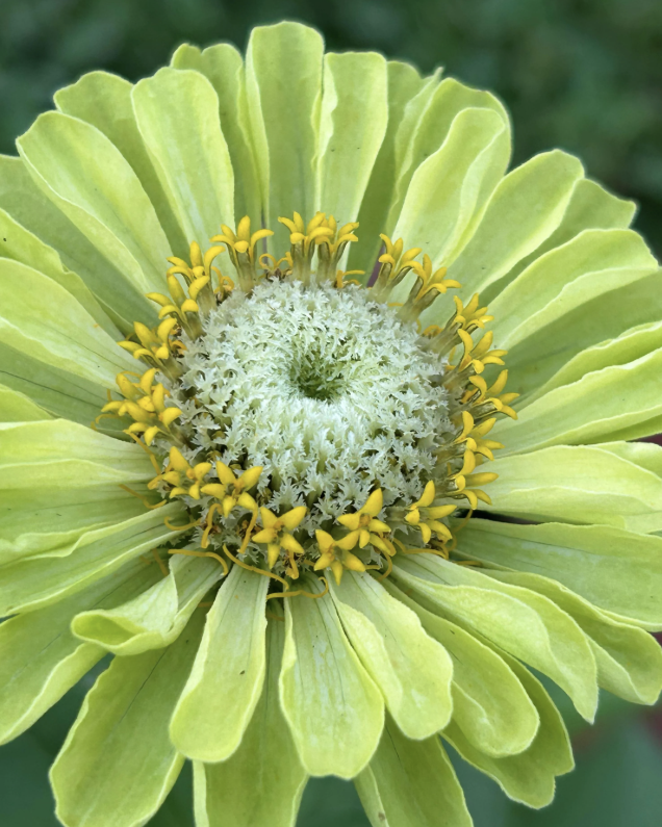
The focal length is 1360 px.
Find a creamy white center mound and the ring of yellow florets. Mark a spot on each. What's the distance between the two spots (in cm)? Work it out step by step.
Creamy white center mound: at (316, 395), depth ≈ 12.8 cm
Ring of yellow florets: at (246, 481), depth ≈ 12.0 cm
Difference in the image plane ≈ 1.0 cm
Depth difference = 12.8 - 12.0 = 0.8 cm
Total distance = sqrt(difference in the image plane^2 + depth difference^2) = sqrt(1.0^2 + 0.8^2) = 1.3 cm
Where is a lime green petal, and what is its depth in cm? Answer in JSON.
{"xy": [285, 118], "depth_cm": 14.1}
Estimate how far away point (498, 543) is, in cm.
13.0
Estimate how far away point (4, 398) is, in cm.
11.6
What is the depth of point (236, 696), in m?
0.110
